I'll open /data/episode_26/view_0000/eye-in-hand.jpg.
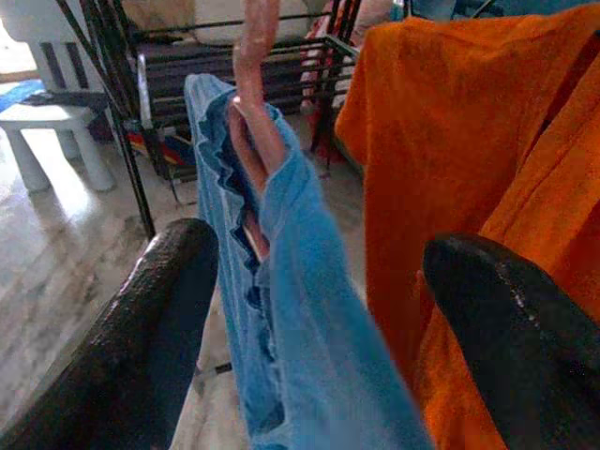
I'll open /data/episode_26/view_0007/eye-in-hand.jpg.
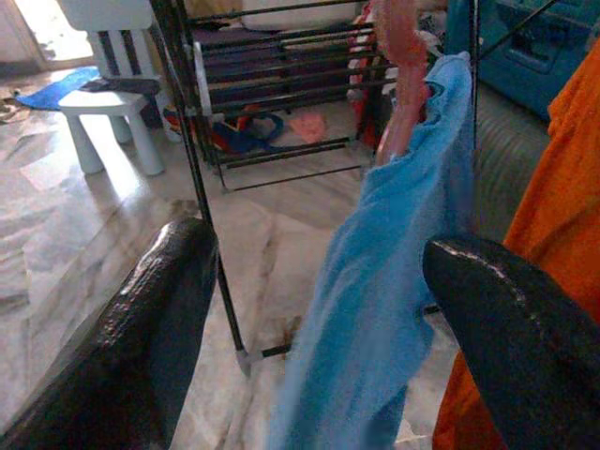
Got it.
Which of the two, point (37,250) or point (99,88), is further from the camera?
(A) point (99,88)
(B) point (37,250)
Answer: (A) point (99,88)
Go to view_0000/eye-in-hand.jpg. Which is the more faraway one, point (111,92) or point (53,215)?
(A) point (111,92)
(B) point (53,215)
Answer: (B) point (53,215)
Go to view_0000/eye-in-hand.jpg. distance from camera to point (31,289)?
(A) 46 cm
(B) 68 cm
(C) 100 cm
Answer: (C) 100 cm
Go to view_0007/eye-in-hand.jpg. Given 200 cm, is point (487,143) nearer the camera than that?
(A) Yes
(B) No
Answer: (A) Yes
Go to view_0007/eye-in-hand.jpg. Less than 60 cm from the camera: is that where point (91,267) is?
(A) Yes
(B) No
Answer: (B) No
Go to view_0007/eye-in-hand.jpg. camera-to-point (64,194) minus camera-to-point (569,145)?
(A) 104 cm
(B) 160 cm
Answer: (A) 104 cm
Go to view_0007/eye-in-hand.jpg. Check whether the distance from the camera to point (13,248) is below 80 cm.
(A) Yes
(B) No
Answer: (B) No
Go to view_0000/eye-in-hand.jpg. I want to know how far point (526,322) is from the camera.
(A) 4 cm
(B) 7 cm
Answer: (B) 7 cm
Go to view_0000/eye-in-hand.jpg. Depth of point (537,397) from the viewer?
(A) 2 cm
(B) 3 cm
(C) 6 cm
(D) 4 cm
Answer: (C) 6 cm
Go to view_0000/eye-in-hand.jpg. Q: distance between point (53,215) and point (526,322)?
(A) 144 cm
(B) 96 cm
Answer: (A) 144 cm
